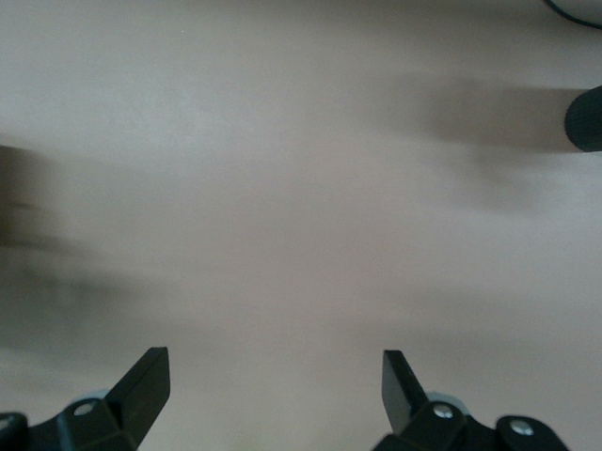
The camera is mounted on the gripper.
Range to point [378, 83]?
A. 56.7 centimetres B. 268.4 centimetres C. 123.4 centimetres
A
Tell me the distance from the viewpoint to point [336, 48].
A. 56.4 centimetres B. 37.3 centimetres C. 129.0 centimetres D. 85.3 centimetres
A
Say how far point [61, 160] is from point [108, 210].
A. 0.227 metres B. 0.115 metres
B
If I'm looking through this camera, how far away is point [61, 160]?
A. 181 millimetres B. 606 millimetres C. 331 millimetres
B
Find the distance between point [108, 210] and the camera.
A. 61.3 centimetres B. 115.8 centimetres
A
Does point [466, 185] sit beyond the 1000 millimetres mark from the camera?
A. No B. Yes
A
